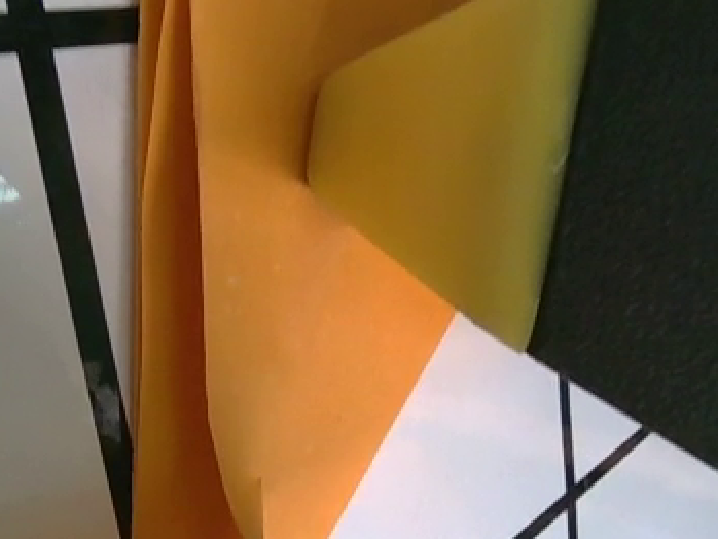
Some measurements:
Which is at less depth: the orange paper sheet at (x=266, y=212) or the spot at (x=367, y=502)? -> the orange paper sheet at (x=266, y=212)
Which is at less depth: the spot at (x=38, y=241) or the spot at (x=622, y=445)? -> the spot at (x=38, y=241)
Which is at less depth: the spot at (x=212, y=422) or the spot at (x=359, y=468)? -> the spot at (x=212, y=422)
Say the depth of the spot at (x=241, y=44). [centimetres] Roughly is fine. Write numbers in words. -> ten centimetres
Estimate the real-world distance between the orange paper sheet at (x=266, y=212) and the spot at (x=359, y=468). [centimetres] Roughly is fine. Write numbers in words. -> four centimetres
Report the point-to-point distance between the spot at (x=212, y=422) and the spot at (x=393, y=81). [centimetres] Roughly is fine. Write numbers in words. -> five centimetres
